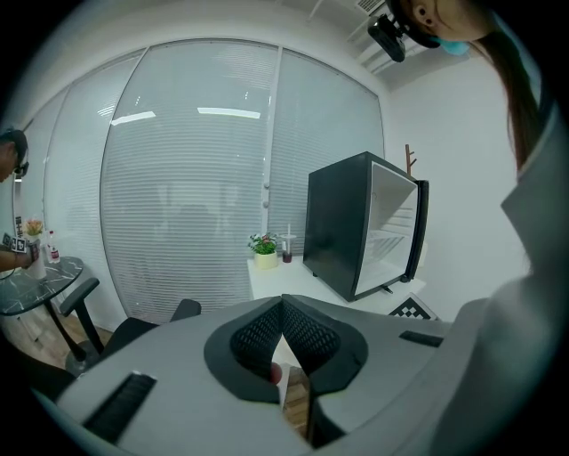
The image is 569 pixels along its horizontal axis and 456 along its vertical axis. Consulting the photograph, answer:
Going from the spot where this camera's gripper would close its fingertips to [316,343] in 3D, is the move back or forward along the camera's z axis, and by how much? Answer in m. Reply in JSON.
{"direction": "back", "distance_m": 0.048}

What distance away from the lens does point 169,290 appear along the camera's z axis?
64.0 centimetres

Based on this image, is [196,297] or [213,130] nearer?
[213,130]

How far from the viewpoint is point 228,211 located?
0.698 m

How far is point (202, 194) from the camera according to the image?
639mm

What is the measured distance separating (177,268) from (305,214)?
0.845 metres

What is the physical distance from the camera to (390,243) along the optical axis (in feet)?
1.904

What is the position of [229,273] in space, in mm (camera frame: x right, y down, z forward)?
(-329, 278, 750)

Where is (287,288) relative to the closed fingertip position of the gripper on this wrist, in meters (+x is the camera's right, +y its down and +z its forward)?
(0.004, 0.187, 0.396)

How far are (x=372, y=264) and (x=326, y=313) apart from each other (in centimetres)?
68.6

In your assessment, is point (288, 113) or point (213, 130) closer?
point (213, 130)

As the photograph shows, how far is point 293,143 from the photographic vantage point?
741mm

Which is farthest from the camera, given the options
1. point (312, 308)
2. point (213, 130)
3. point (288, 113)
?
point (288, 113)

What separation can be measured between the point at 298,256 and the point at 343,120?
3.525 ft

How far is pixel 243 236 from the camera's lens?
29.22 inches

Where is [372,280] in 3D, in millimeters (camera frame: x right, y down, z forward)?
(344, 207, 455)

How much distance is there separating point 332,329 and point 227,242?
751mm

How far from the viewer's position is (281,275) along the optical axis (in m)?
0.601

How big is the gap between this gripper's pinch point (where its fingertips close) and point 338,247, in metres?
0.376

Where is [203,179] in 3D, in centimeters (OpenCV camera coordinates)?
(-43.3, -25.6, 62.9)

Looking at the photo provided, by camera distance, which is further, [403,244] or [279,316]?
[403,244]

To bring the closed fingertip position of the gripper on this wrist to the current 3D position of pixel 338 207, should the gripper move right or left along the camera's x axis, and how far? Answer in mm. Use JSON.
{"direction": "right", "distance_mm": 177}

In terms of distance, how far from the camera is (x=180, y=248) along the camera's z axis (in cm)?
64.0

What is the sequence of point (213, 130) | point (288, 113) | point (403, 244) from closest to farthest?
point (403, 244) < point (213, 130) < point (288, 113)

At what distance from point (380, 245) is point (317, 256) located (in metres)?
0.384

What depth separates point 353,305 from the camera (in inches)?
15.40

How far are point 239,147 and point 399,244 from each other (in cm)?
97.2
